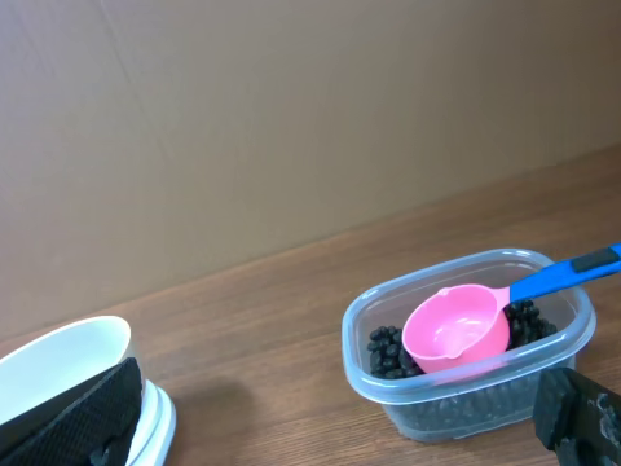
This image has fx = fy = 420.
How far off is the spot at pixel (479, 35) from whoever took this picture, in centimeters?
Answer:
52.2 centimeters
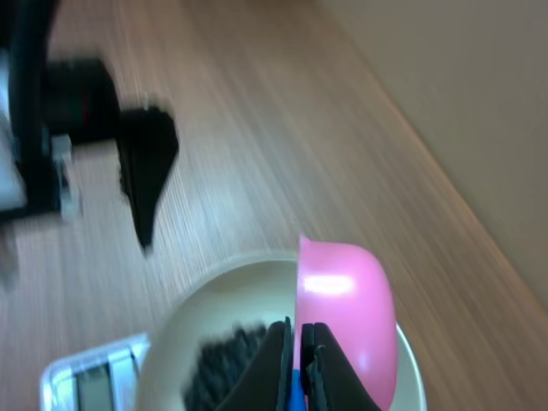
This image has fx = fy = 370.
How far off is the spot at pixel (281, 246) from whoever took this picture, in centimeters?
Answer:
38.2 centimeters
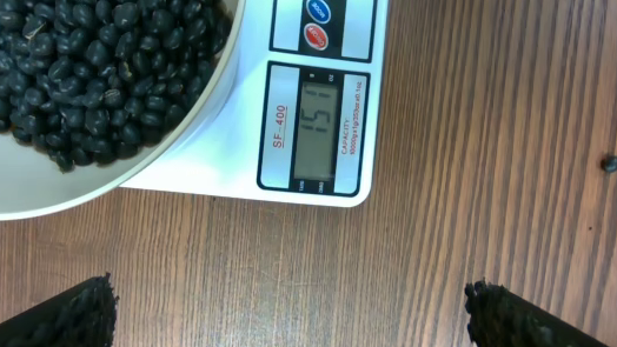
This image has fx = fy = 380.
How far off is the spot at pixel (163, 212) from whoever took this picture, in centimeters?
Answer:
22.2 centimeters
